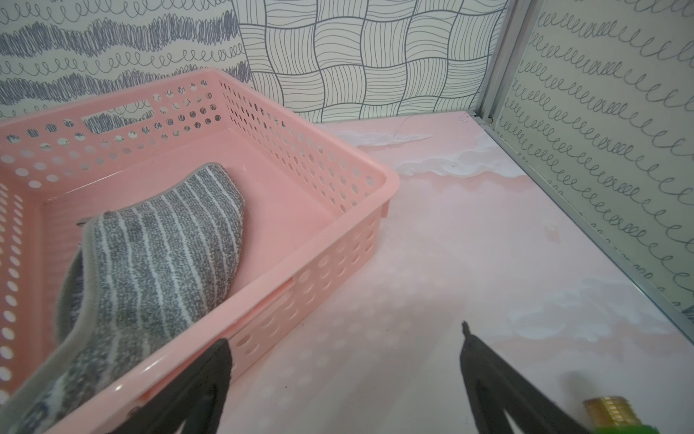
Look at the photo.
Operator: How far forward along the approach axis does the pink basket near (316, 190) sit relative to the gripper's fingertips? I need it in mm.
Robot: About 177 mm.
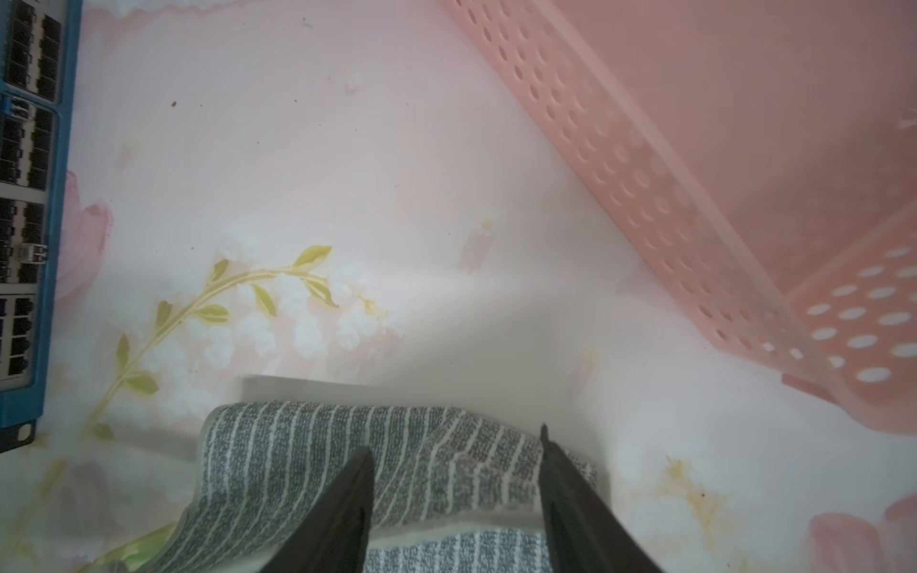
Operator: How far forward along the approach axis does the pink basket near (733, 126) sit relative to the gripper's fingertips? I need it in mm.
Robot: About 150 mm.
